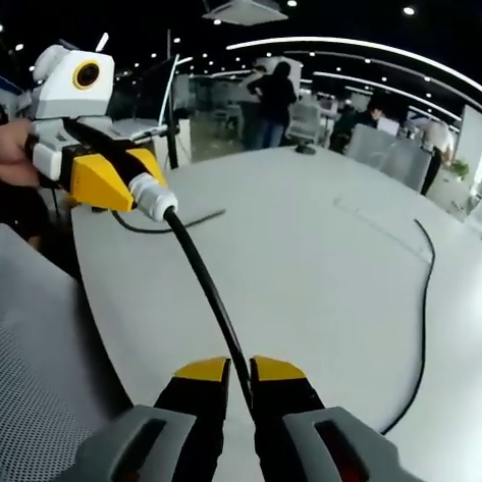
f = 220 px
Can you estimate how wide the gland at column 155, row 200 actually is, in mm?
18 mm
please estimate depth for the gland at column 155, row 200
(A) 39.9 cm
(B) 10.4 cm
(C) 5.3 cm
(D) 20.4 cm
(B) 10.4 cm
